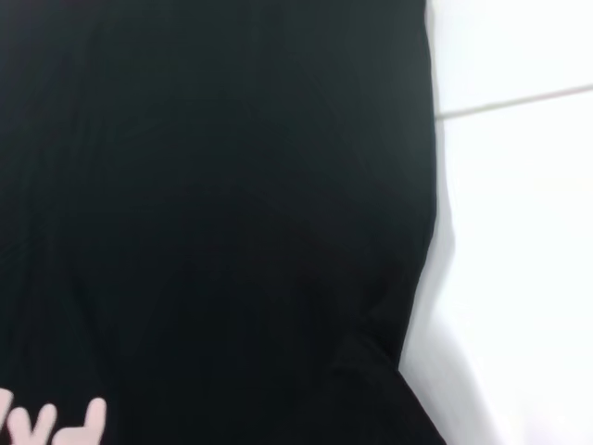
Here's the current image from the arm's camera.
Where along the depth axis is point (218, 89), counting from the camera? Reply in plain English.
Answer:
399 mm or so.
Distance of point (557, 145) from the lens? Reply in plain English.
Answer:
Around 280 mm.
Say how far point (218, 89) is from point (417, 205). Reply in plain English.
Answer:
Approximately 181 mm.
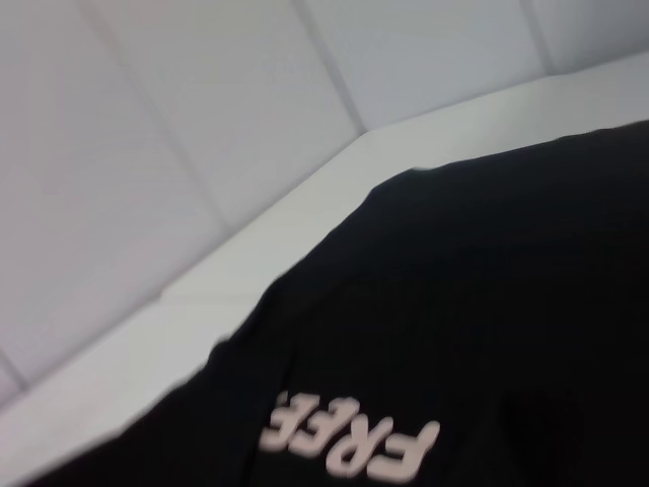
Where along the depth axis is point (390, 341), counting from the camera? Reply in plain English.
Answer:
498 mm or so.
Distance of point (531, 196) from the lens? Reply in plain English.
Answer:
Around 628 mm.
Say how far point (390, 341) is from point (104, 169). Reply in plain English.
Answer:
Approximately 584 mm.
